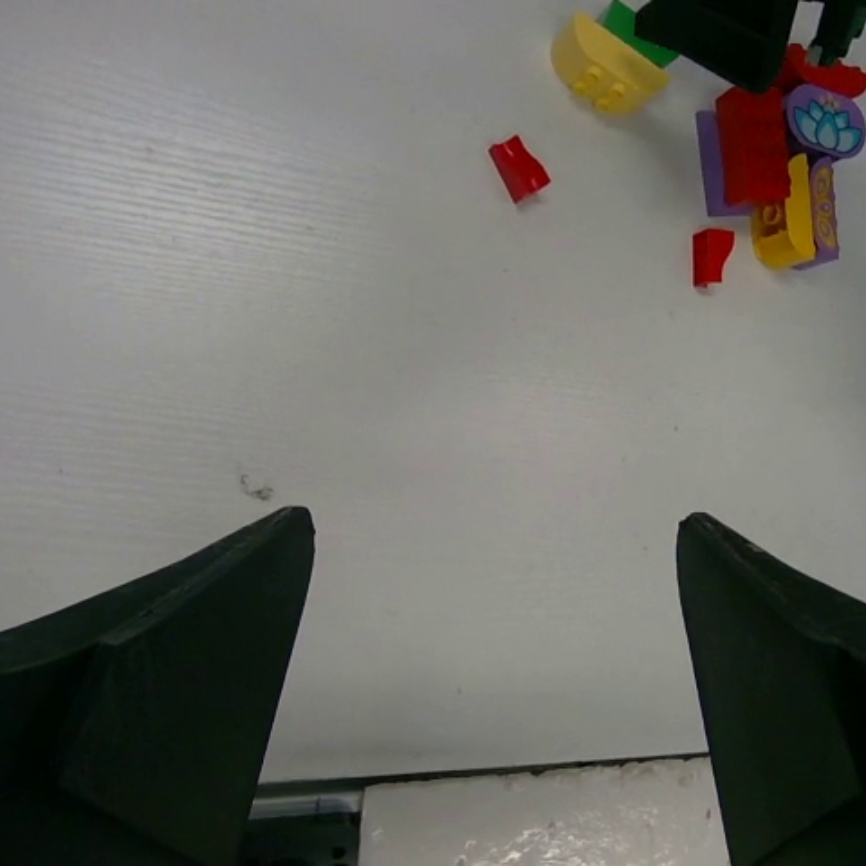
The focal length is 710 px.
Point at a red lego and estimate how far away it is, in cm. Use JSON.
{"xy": [520, 172], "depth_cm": 36.6}
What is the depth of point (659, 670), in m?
0.413
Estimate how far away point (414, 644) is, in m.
0.360
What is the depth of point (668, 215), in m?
0.415
